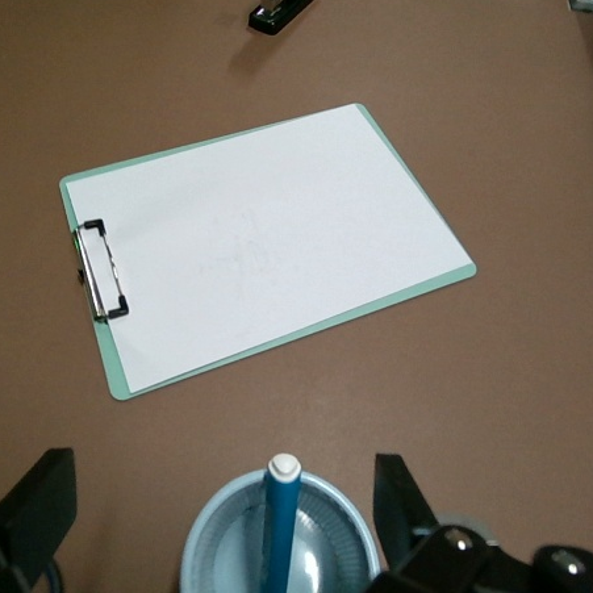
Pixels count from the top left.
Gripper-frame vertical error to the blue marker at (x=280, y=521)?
6.2 centimeters down
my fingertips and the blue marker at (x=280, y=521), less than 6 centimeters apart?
no
